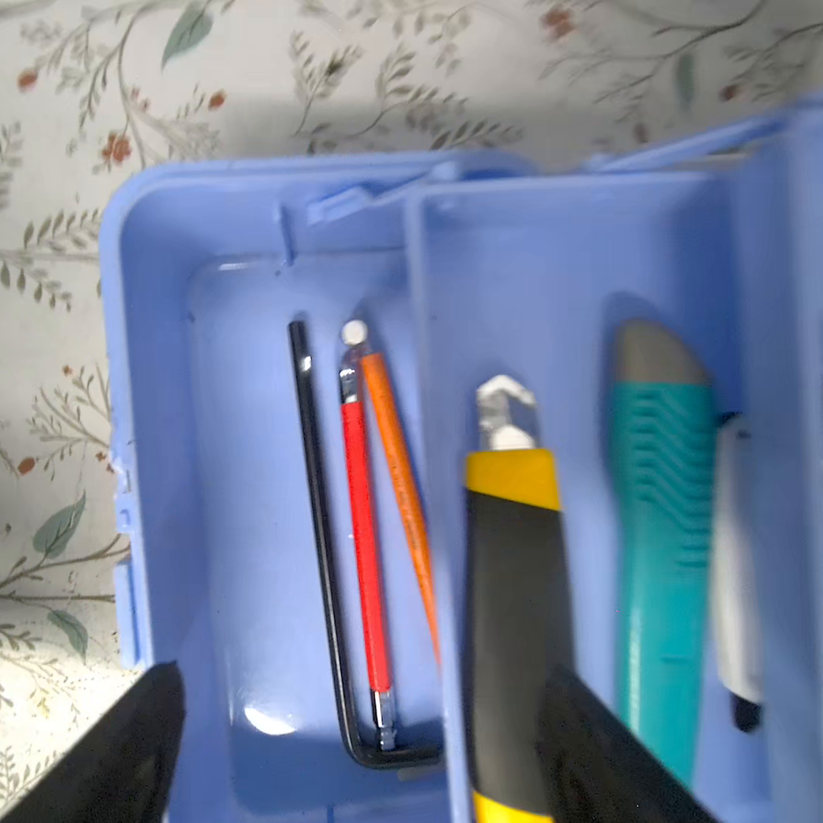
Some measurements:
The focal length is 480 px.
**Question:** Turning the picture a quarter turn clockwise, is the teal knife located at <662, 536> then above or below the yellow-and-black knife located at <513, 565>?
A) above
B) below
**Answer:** B

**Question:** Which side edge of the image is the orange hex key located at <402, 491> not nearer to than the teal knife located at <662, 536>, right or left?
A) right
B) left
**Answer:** A

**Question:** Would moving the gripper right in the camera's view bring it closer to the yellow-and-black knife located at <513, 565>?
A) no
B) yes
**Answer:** B

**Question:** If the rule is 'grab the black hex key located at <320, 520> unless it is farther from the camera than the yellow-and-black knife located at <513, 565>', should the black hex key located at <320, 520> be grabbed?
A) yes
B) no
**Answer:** B

